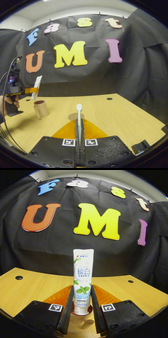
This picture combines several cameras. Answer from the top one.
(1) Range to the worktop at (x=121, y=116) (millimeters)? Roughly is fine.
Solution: Along the camera's viewing axis, the worktop at (x=121, y=116) is 332 millimeters out.
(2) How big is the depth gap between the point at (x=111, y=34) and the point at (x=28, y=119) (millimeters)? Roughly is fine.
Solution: The distance from the camera to the point at (x=111, y=34) minus the distance to the point at (x=28, y=119) comes out to 342 millimeters.
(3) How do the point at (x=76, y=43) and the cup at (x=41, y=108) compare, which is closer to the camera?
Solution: Of the point at (x=76, y=43) and the cup at (x=41, y=108), nearest the camera position is the cup at (x=41, y=108).
